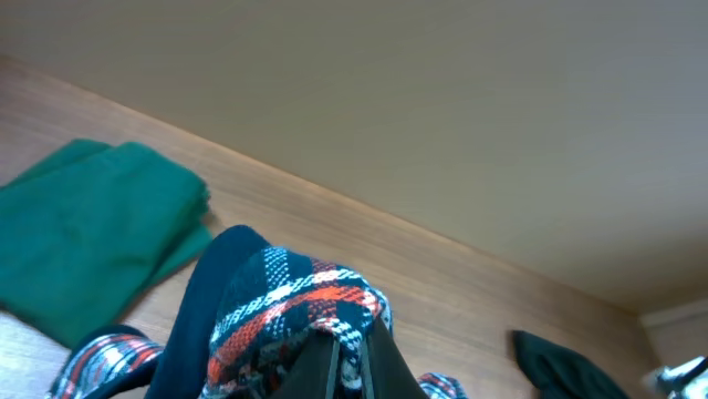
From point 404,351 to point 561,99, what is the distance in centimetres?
45.7

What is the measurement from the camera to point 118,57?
567mm

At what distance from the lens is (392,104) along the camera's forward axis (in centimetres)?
57.3

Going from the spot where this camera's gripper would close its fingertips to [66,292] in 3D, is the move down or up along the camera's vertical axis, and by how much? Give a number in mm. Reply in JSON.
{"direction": "down", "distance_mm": 67}

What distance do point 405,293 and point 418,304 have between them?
0.101 ft

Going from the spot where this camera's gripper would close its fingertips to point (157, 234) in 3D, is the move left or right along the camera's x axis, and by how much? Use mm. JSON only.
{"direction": "left", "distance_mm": 252}

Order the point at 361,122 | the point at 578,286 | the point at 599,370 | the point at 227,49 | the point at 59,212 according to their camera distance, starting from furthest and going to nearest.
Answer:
the point at 578,286, the point at 599,370, the point at 361,122, the point at 227,49, the point at 59,212

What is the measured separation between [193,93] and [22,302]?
0.374 meters

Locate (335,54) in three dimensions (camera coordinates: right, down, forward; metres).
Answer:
(-0.027, -0.212, 0.524)

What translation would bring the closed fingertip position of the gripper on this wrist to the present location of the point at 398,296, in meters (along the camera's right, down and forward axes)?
(0.080, 0.136, 0.541)

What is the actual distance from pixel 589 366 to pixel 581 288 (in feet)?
0.879

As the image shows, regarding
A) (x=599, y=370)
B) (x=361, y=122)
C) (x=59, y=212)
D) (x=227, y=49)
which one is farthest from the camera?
(x=599, y=370)

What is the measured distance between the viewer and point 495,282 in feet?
2.533

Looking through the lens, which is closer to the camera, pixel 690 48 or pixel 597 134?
pixel 690 48

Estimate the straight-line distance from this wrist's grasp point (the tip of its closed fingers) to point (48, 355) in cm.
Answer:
45.6

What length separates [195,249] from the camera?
51.0 centimetres

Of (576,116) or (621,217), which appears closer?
(576,116)

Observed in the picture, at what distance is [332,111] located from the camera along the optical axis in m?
0.595

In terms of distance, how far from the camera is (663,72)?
0.486m

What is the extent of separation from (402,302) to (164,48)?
565mm

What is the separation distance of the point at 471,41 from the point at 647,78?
0.252 m

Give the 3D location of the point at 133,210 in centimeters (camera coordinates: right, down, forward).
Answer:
(-27.9, 1.2, 45.0)

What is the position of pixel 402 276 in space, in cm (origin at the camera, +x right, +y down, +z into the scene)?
(8.9, 14.2, 66.9)

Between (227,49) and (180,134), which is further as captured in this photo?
(180,134)

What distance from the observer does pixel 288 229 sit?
2.039 ft

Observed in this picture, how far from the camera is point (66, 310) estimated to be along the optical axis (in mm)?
385

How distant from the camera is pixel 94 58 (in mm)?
574
